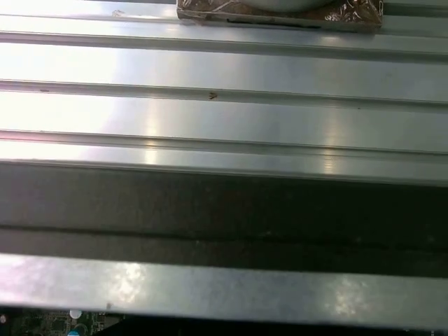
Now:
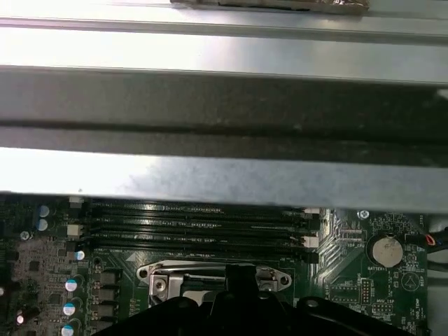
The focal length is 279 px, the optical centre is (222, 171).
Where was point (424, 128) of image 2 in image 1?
on the gripper
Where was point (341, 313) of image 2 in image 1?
on the gripper
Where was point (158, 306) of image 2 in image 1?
out of view
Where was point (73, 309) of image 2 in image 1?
out of view
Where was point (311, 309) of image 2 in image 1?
on the gripper
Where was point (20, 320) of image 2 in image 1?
out of view
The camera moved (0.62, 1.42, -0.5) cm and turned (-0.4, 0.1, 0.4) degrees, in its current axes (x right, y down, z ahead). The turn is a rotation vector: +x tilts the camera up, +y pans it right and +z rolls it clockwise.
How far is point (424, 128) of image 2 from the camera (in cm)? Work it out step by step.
Same point in image 1: it moves with the camera, so can't triangulate
Depth by eye ≈ 4.0 cm
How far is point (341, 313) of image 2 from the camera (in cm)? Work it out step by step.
Same point in image 1: it moves with the camera, so can't triangulate
Depth by eye ≈ 9.7 cm
